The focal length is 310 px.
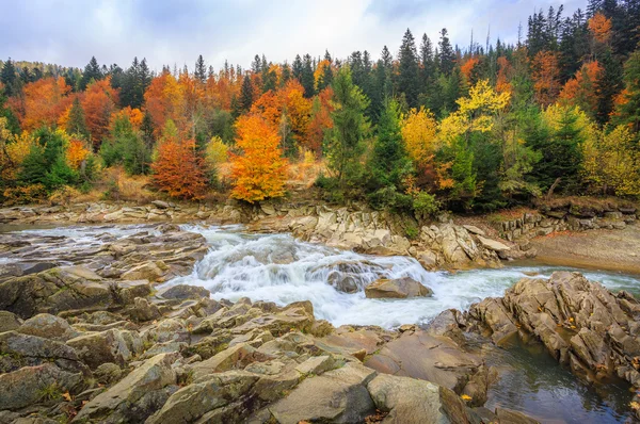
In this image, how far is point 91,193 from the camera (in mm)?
32219

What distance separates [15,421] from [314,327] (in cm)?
617

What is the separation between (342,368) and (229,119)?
1834 inches

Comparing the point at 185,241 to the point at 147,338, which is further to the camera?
the point at 185,241

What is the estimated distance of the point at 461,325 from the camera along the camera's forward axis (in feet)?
35.2

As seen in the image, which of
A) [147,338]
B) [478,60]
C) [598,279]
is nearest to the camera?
[147,338]

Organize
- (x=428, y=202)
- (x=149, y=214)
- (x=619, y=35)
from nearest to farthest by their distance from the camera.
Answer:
1. (x=428, y=202)
2. (x=149, y=214)
3. (x=619, y=35)

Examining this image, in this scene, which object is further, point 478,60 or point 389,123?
point 478,60

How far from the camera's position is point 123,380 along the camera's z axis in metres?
4.48

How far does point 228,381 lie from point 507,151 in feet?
91.8

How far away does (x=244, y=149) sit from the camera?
2830 centimetres

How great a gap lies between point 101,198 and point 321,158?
76.6ft

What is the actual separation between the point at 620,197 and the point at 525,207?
7.12 m

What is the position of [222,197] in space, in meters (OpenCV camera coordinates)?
(-9.69, -1.43, 31.05)

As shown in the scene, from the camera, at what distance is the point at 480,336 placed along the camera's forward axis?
1020 centimetres

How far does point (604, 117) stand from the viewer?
35344mm

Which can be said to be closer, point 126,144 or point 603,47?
point 126,144

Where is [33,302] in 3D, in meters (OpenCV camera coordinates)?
(-7.22, 2.27, 7.88)

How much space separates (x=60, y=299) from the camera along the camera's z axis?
26.7 feet

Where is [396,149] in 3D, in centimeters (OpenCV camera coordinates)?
(599, -490, 2455)

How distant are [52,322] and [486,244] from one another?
21.3 metres

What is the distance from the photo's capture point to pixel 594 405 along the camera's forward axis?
7.04 m

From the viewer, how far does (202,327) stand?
24.8 ft
